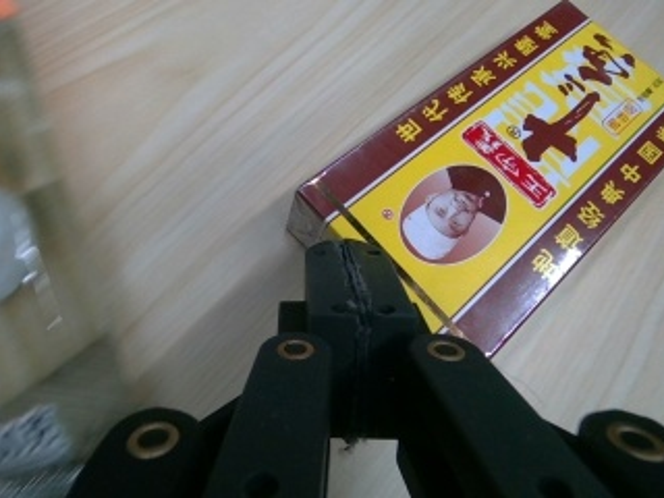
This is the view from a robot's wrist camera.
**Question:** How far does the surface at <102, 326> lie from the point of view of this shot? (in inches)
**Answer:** About 4.3 inches.

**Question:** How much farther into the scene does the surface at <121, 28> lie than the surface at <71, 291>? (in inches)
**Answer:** About 1.7 inches.

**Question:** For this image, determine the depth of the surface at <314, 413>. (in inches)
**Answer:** About 2.2 inches.

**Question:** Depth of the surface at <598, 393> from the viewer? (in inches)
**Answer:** About 5.1 inches.

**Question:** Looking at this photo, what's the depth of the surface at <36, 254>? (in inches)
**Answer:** About 3.6 inches.

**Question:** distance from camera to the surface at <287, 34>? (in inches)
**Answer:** About 6.2 inches.

